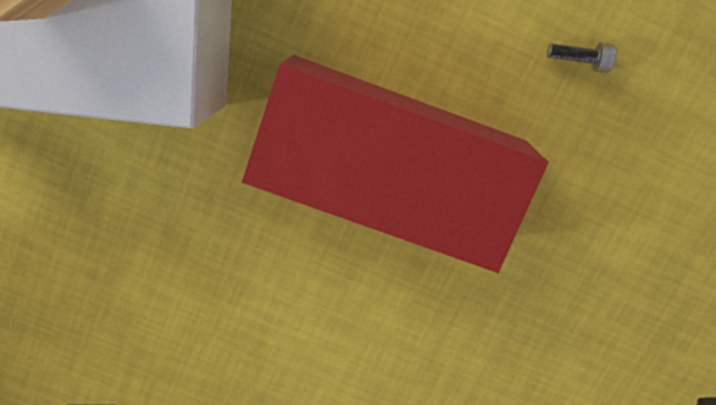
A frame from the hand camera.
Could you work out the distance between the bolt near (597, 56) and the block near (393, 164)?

Best guess: 7.8 centimeters.

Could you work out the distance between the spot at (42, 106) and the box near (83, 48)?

Best guess: 2.1 centimeters.

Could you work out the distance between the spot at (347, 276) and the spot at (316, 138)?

Best guess: 6.8 centimeters.

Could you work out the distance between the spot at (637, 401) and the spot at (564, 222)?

Best guess: 8.0 centimeters.

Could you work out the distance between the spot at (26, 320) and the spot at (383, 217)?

Best guess: 15.1 centimeters.

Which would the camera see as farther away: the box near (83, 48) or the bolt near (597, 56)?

The bolt.

